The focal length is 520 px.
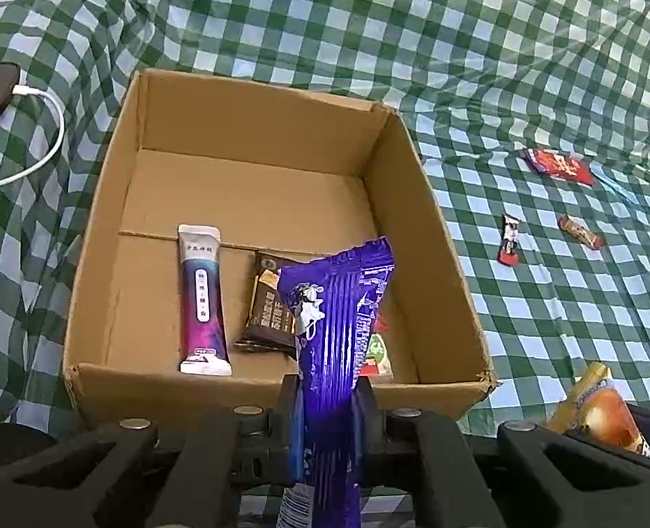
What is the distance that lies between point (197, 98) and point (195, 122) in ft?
0.099

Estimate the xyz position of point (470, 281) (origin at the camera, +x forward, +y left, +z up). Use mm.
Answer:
(596, -171, -21)

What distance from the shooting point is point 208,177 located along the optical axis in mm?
554

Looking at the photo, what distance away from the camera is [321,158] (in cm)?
59.6

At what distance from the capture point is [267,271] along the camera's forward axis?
1.540ft

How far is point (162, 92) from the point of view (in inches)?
19.90

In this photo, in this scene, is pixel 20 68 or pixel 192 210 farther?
pixel 192 210

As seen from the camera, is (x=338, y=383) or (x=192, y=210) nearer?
(x=338, y=383)

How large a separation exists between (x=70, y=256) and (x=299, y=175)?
273 millimetres

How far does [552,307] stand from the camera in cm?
59.8

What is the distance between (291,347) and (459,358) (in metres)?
0.136

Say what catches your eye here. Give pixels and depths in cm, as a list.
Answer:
- purple snack packet [337, 325]: 15.0 cm

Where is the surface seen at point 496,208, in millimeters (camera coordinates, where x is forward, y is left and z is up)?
(706, -242, 78)

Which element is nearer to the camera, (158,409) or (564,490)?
(564,490)

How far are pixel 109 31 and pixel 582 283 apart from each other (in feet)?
2.360

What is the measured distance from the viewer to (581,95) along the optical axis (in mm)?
876

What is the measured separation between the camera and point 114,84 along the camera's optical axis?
63.0 centimetres

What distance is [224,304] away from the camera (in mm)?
451
